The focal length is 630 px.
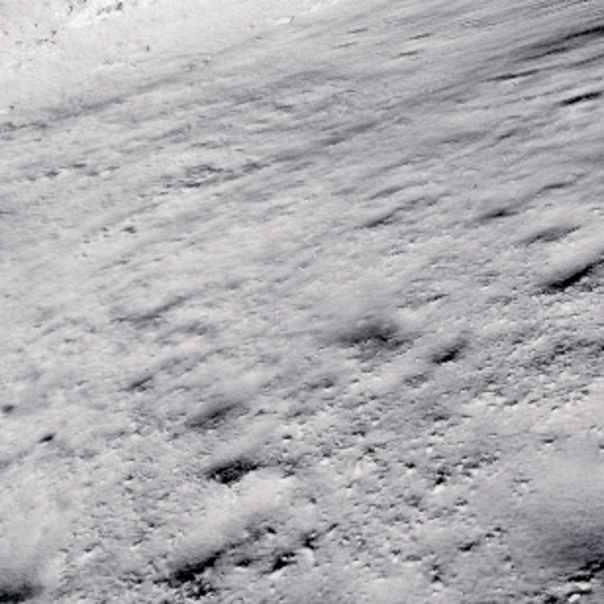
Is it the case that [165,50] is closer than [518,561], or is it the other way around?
[518,561]

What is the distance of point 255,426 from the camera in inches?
264

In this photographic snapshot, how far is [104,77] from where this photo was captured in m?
41.9

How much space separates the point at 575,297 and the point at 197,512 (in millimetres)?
4013

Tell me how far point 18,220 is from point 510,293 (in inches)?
753

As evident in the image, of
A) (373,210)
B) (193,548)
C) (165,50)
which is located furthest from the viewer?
(165,50)

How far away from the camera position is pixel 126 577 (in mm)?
5803

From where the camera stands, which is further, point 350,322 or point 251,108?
point 251,108

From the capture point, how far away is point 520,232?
720 centimetres

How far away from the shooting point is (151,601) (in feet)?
17.6

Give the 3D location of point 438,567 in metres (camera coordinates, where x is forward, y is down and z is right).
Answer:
(4.17, 1.71, 0.90)

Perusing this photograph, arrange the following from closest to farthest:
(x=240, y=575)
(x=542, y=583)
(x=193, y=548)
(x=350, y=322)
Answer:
(x=542, y=583), (x=240, y=575), (x=193, y=548), (x=350, y=322)

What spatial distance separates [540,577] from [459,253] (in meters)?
4.43

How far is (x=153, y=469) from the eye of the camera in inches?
278

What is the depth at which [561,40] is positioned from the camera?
14693mm

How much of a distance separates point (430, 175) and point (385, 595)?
7.44 meters

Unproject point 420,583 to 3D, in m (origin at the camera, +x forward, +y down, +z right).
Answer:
(4.15, 1.79, 0.78)

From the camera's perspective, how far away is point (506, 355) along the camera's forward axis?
552 cm

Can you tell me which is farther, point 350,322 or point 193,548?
point 350,322

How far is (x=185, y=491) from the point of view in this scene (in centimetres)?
642

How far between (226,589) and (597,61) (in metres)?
11.7

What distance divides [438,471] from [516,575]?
1113mm

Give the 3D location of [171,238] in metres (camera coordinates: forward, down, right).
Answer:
(14.20, -1.47, -2.82)
